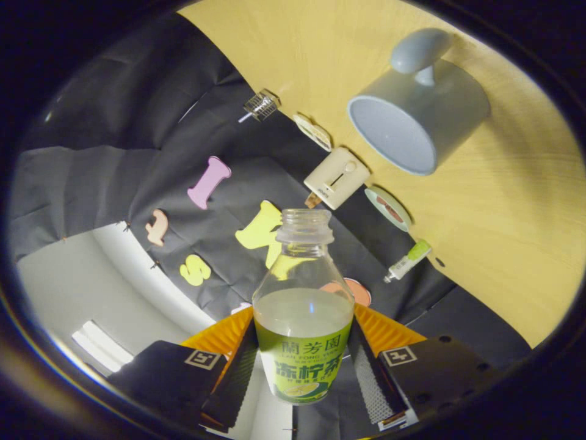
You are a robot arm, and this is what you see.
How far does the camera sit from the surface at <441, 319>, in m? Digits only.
0.605
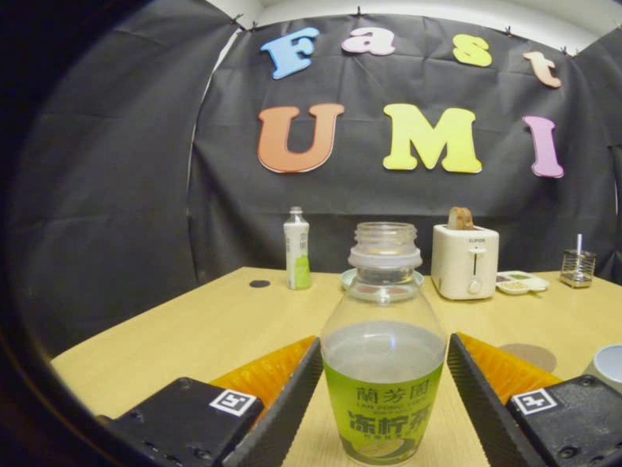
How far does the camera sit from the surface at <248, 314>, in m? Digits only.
0.422
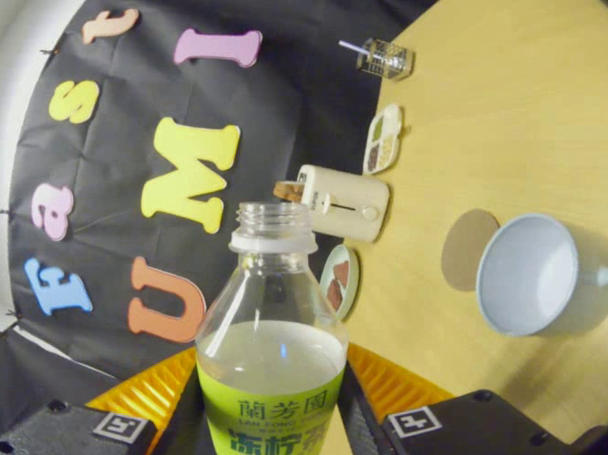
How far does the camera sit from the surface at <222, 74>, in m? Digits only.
0.717
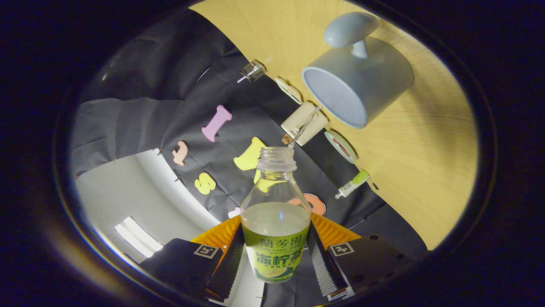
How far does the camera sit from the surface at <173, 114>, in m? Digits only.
0.893
